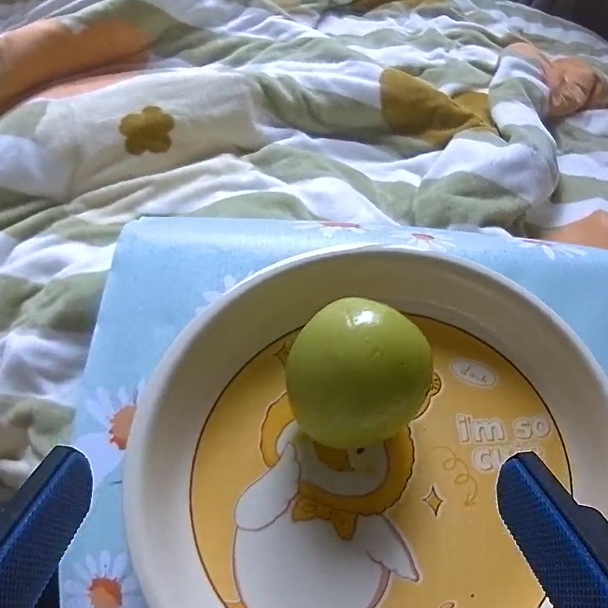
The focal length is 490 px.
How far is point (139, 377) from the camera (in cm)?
20.8
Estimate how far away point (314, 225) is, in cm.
27.9
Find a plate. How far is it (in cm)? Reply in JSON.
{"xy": [359, 601], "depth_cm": 15.8}
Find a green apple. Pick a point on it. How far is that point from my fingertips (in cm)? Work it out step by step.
Where the fingertips would meet: at (296, 440), depth ≈ 13.1 cm
Green apple: at (359, 363), depth ≈ 15.8 cm
Ahead = object depth − fingertip depth = 15.8 − 13.1 = 2.7 cm
Right of the fingertips ≈ 2.1 cm
Down from the fingertips ≈ -1.9 cm
Straight-line distance = √(ahead² + right² + down²) = √(2.7² + 2.1² + (-1.9)²) = 3.9 cm
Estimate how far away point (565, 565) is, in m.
0.072
